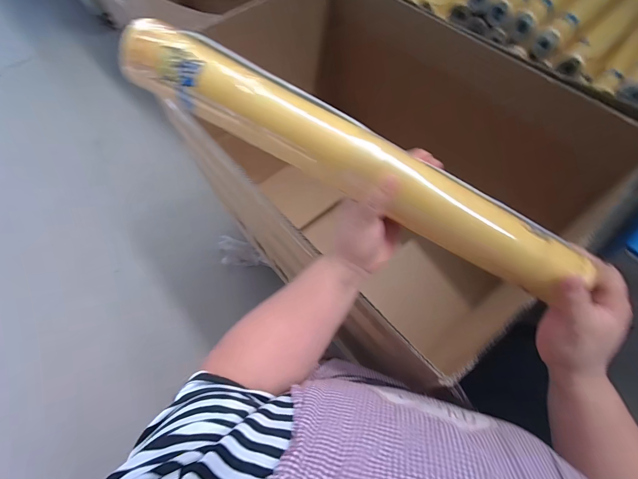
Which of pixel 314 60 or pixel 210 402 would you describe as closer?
pixel 210 402

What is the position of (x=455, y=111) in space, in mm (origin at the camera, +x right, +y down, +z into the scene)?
(426, -397, 951)

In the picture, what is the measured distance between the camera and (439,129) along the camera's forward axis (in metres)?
1.021

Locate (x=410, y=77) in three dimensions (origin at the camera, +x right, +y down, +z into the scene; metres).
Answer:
(0.299, -0.524, 1.005)

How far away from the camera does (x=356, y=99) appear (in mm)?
1139

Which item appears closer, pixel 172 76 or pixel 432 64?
pixel 172 76

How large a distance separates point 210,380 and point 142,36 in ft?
1.102

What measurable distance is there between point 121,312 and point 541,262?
202.5cm

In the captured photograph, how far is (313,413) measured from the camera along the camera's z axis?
0.252 meters

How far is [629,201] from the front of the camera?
47.1 cm

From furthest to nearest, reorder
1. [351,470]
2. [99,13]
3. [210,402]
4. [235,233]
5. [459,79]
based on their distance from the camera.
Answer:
[99,13] → [235,233] → [459,79] → [210,402] → [351,470]

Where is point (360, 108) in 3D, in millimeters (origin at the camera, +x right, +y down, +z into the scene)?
(156, -483, 1150)

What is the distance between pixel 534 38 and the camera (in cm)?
73.1

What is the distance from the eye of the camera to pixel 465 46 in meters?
0.835

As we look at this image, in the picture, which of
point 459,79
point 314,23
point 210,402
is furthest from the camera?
point 314,23

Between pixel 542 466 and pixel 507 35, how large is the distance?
3.021 ft

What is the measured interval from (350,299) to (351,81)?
98.4 cm

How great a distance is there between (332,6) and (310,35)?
0.110 m

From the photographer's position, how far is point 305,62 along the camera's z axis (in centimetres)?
110.8

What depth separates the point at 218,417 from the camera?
0.256 meters

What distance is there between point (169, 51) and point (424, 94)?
0.906 m

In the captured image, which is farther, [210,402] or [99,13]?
[99,13]

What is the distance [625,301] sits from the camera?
0.294 m
